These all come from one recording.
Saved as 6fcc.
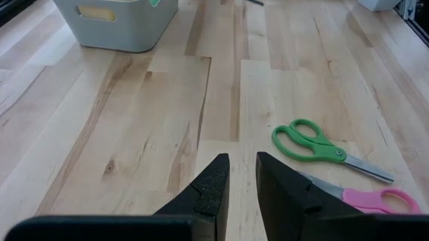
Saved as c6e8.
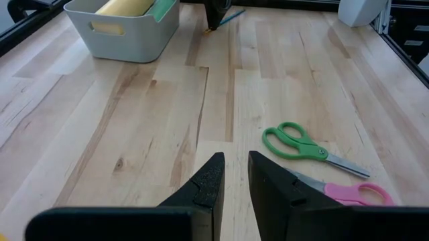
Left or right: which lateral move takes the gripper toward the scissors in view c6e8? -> Right
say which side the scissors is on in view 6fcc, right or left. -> Right
